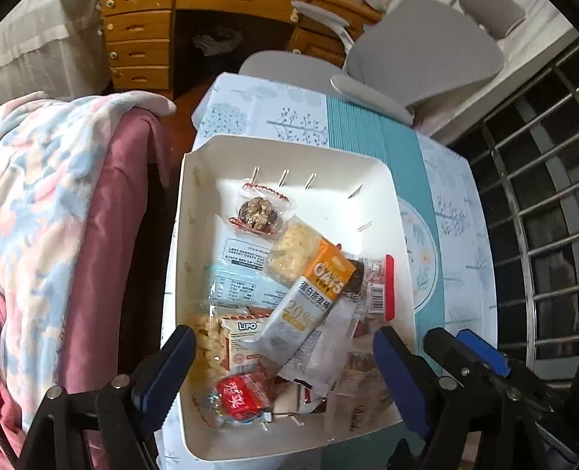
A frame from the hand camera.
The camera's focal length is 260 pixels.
Input: Measure point column 88, row 184 to point column 445, row 167, straight line. In inches, please.
Output: 29.8 in.
Input: How far back from the lens is point column 164, row 160, in inches?
Output: 25.0 in.
Input: what depth is point column 479, row 220 at
In inches, please.
Output: 20.4 in.
Input: I want to know how far point column 88, row 184 is from the camera. In inches, please.
Output: 14.4 in.
Input: Straight-line distance, point column 284, row 84 to point column 111, row 347, in inches?
Output: 25.2 in.
Input: Please report the distance between the lens and point column 284, row 84. In inches, please.
Output: 17.5 in.
